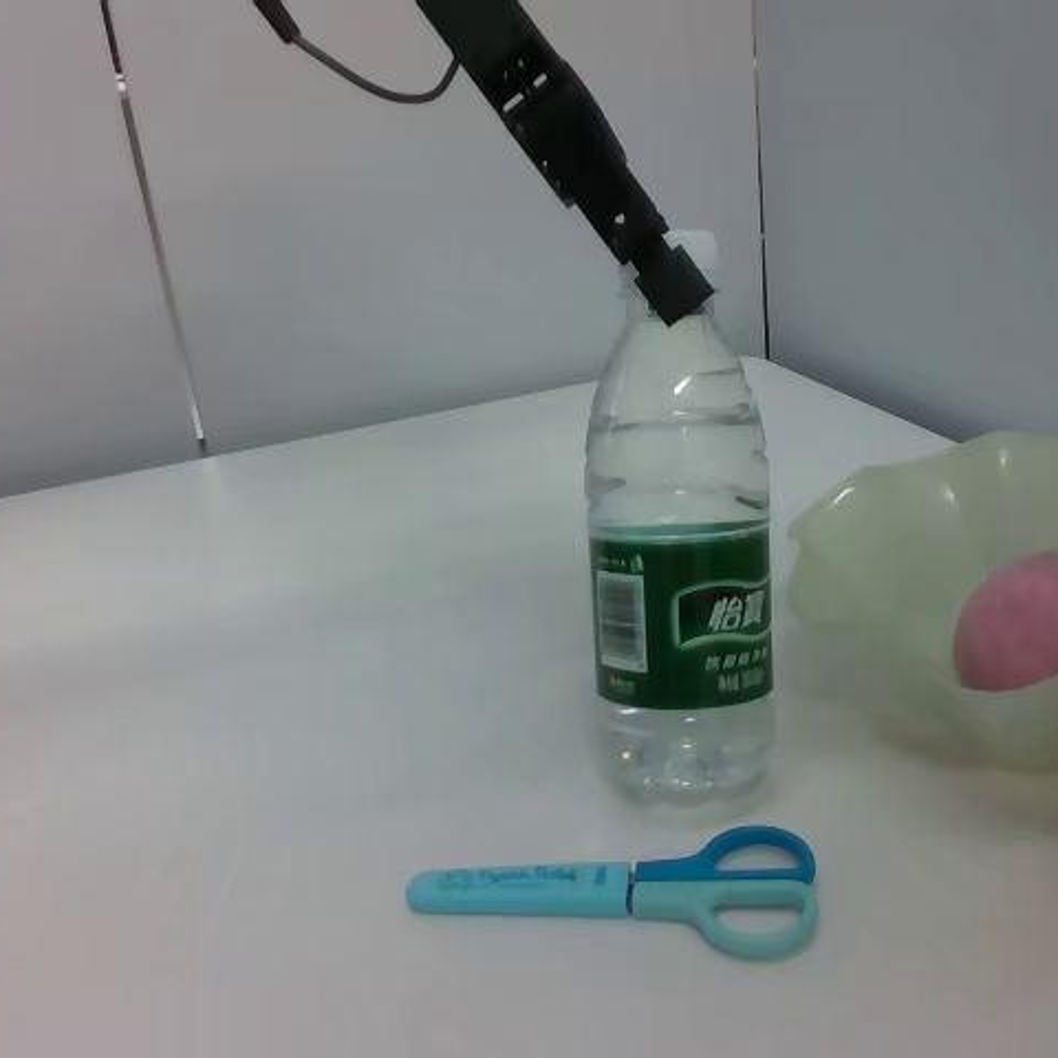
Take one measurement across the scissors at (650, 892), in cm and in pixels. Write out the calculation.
Actual size ≈ 12.2 cm
Opposite edges: (408, 892), (812, 892)
Apparent size = 812 - 408 = 404 px
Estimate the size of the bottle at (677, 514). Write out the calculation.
Actual size ≈ 15.8 cm
Opposite edges: (674, 324), (684, 800)
Apparent size = √((684 - 674)² + (800 - 324)²) = 476 px
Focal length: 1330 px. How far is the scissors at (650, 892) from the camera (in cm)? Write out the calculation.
Distance = focal length · actual size / apparent size = 1330 · 12.2 / 404 = 40.2 cm
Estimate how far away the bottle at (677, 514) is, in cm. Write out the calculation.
Distance = focal length · actual size / apparent size = 1330 · 15.8 / 476 = 44.1 cm
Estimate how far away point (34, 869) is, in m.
0.45
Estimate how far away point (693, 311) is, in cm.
41.3
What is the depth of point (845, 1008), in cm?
35.9
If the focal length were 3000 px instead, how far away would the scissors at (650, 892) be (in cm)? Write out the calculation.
Distance = focal length · actual size / apparent size = 3000 · 12.2 / 404 = 90.6 cm
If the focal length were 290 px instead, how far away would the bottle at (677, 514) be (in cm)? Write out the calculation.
Distance = focal length · actual size / apparent size = 290 · 15.8 / 476 = 9.6 cm
